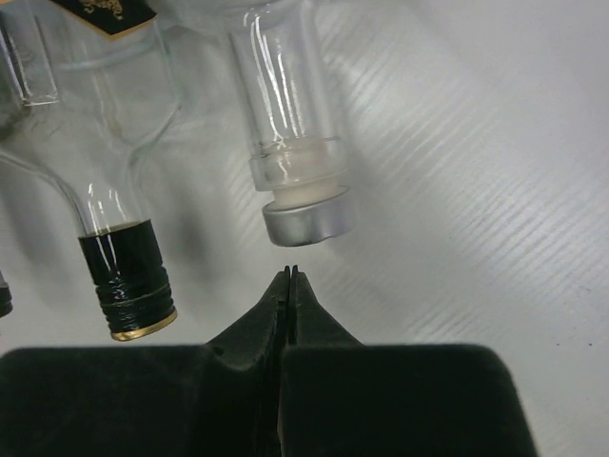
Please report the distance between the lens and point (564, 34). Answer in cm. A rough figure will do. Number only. 15
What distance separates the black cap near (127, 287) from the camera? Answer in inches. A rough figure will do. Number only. 6
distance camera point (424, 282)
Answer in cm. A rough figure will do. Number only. 18
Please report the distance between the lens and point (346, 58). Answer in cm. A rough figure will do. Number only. 17
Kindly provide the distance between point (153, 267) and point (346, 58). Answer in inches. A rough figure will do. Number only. 5
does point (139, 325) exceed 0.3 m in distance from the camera No
